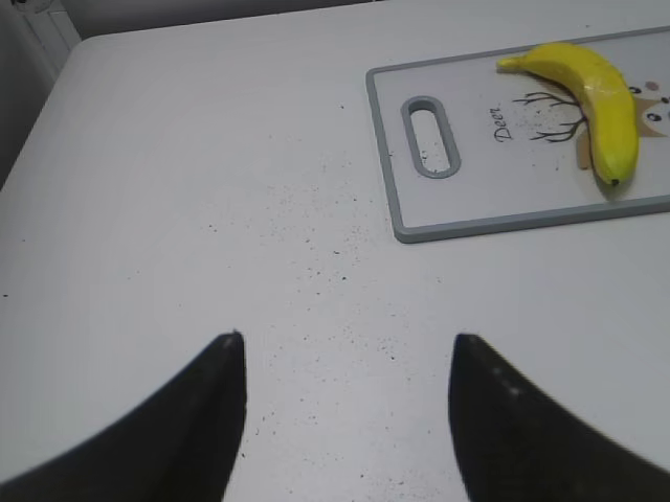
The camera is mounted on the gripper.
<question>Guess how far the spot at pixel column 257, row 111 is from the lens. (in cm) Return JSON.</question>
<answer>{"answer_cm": 53.0}</answer>
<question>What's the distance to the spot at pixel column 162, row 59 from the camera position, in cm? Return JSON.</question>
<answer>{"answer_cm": 60.6}</answer>
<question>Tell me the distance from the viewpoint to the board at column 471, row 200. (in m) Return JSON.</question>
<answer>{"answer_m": 0.418}</answer>
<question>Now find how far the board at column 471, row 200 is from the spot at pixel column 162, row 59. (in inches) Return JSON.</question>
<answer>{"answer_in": 16.0}</answer>
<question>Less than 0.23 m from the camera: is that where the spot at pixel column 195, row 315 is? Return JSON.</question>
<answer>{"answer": false}</answer>
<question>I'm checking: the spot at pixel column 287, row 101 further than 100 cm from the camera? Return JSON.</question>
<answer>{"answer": false}</answer>
